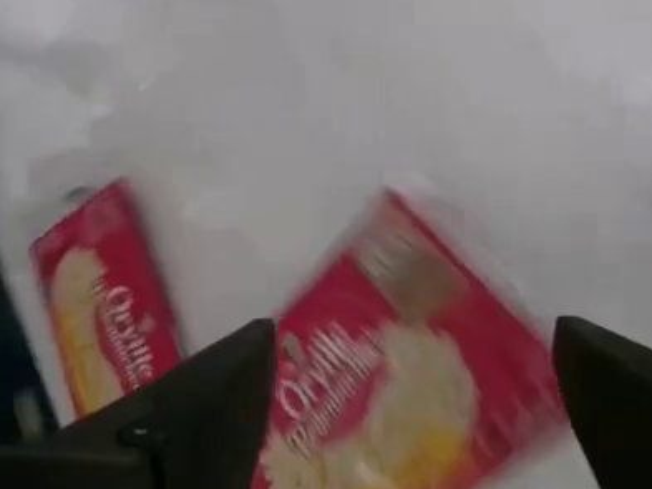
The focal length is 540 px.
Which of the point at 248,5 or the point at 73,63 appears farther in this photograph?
the point at 73,63

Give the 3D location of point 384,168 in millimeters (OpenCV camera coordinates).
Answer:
(25, -32, 223)

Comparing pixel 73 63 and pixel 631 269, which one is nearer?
pixel 631 269

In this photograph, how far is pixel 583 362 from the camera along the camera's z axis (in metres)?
0.090

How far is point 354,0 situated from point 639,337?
0.171 m

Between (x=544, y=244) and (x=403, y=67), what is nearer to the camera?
(x=544, y=244)

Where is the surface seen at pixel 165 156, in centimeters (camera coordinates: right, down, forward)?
(-8.6, -4.8, 29.7)

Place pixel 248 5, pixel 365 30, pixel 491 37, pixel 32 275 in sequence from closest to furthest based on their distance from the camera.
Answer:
1. pixel 491 37
2. pixel 365 30
3. pixel 248 5
4. pixel 32 275

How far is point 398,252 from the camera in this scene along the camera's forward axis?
205mm

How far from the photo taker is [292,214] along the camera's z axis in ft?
0.824

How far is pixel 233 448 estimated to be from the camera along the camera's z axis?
81 mm

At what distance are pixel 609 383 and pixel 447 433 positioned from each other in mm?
126

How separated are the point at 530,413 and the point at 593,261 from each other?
0.058 metres

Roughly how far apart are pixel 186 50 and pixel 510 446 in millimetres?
241

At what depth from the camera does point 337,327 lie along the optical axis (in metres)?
0.221

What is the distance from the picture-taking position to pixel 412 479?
0.209 meters

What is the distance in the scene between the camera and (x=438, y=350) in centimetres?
19.8

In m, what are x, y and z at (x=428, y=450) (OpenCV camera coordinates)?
(0.040, 0.079, 0.203)

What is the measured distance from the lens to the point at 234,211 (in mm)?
272

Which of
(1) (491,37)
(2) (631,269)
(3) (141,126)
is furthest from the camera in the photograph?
(3) (141,126)

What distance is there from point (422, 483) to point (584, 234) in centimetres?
11.3

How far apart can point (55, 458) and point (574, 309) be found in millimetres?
177

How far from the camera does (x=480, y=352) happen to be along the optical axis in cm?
19.0
